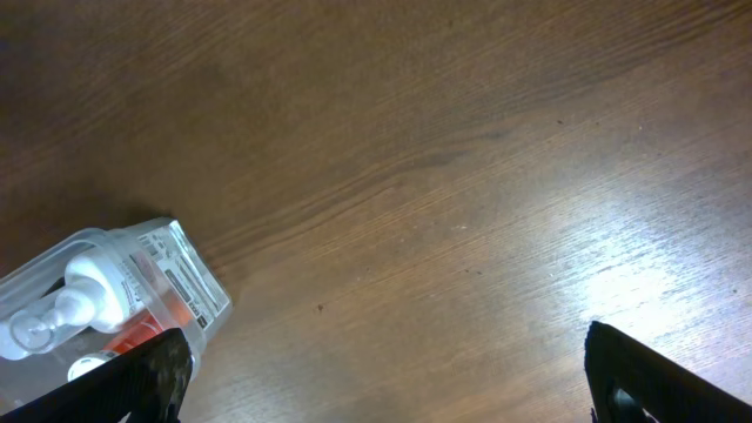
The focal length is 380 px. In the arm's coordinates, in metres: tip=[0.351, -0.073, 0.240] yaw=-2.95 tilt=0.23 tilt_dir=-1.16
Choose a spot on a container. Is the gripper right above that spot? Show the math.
Container: pixel (119, 277)
Going straight down, the gripper lands at: (389, 193)
Offset right in the picture ≈ -0.185 m
Offset up in the picture ≈ -0.046 m
Picture right, in the arm's axes = (cos(yaw), sin(yaw)) = (cos(-2.95), sin(-2.95)) = (-0.982, -0.190)
Picture up, in the arm's axes = (-sin(yaw), cos(yaw)) = (0.190, -0.982)
Move = offset right × picture right + offset up × picture up = -0.185 × (-0.982, -0.190) + (-0.046) × (0.190, -0.982) = (0.173, 0.080) m
New position = tip + move = (0.351, -0.073) + (0.173, 0.080) = (0.524, 0.007) m
Distance to move = √(0.173² + 0.080²) = 0.191 m
Lined up (within 0.02 m)? 0.191 ≥ 0.02, so no
